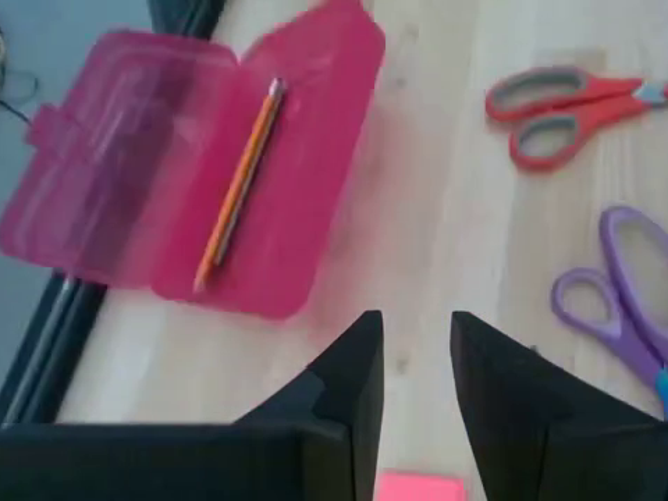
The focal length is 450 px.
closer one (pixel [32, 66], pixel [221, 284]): pixel [221, 284]
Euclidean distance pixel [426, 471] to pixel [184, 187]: 10.4 in
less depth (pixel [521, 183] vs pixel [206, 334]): pixel [521, 183]
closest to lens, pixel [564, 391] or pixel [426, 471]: pixel [564, 391]
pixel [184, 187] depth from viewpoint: 14.1 in
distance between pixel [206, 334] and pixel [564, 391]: 11.8 in
